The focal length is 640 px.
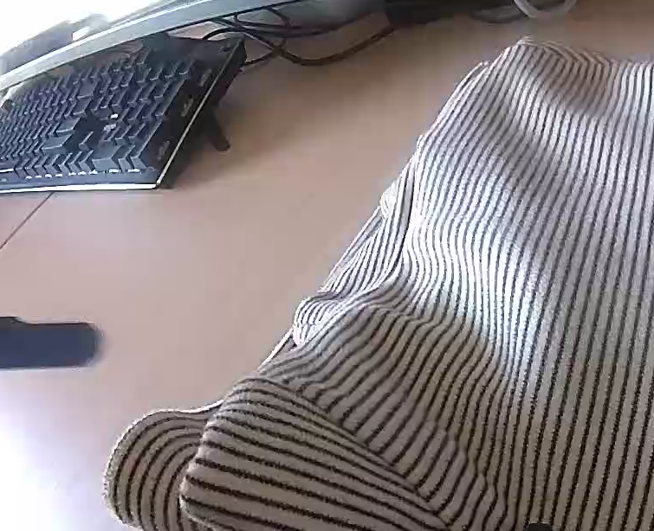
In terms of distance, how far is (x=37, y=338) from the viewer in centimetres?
20.4

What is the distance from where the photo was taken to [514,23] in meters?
0.43

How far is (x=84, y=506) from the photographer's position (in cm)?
25.8

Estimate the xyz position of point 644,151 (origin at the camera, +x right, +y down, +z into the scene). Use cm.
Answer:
(11.4, -4.6, 21.8)

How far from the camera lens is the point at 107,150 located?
469 mm

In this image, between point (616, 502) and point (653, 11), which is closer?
point (616, 502)

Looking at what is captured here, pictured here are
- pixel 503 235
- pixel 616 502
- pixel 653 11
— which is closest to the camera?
pixel 616 502

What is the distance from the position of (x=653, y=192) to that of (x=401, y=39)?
0.32m

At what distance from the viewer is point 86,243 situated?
0.44m

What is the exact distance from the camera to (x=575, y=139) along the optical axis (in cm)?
22.7

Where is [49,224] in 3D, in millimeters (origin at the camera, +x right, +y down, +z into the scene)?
(-228, -42, 503)

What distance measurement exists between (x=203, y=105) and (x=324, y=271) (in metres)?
0.22

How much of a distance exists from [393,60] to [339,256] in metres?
0.21

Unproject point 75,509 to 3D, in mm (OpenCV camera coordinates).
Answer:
(-115, 103, 259)

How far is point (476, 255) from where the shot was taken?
20.3cm

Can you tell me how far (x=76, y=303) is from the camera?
38.6 cm

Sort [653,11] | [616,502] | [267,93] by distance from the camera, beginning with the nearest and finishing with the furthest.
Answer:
[616,502]
[653,11]
[267,93]

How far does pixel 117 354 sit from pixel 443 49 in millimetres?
293

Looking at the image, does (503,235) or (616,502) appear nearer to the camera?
(616,502)

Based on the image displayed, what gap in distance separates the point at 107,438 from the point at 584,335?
0.22 m

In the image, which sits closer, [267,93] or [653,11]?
[653,11]

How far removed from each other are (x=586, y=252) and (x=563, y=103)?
2.92 inches

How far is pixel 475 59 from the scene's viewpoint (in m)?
0.41
